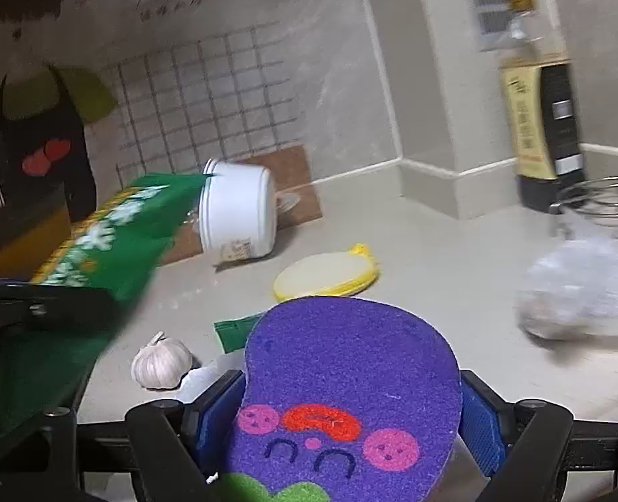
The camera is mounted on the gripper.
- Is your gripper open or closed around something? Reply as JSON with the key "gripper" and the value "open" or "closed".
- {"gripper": "closed"}
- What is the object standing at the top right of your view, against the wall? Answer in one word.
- Bottle
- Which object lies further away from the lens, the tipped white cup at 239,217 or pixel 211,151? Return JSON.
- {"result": "pixel 211,151"}
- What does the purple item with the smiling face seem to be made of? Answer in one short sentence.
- It seems to be made of a soft, felt-like fabric or sponge.
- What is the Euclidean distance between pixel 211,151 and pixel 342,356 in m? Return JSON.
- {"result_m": 0.642}
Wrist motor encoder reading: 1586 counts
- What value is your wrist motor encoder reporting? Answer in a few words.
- 1586 counts
